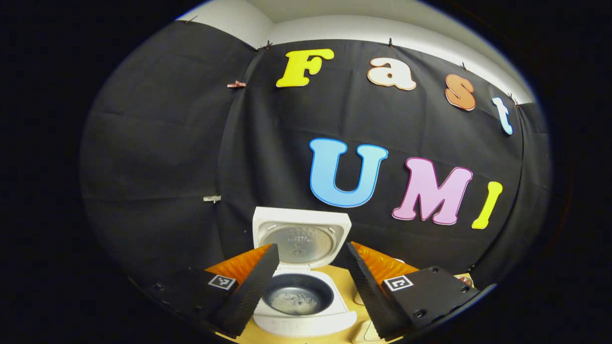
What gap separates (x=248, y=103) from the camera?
2.503 ft

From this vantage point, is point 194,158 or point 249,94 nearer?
point 194,158

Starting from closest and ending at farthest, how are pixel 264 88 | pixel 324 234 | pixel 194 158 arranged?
1. pixel 324 234
2. pixel 194 158
3. pixel 264 88

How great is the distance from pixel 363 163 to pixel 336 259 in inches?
20.66

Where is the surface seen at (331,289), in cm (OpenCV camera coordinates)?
(7.0, 37.9, 32.7)

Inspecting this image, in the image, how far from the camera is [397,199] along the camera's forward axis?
0.56m

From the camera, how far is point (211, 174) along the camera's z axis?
735 millimetres

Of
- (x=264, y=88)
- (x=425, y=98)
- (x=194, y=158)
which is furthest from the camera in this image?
(x=264, y=88)

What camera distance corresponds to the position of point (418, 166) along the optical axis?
1.730 feet

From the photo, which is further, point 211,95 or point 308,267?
point 211,95

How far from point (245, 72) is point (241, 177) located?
77.5cm

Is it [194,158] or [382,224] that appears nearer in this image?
[382,224]

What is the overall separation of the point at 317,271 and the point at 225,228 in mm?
610

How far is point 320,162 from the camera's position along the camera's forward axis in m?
0.67

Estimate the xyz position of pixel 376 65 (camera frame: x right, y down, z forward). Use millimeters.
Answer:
(345, -611, 564)

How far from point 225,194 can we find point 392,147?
2.815ft

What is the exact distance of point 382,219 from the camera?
580 millimetres

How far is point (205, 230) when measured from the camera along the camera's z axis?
69.3 cm

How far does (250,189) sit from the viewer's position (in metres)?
0.77

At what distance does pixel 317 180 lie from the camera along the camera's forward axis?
0.67 m

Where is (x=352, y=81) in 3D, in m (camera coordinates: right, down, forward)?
(0.218, -0.487, 0.615)

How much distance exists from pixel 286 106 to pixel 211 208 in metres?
0.73

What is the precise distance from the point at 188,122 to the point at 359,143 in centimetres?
81.0
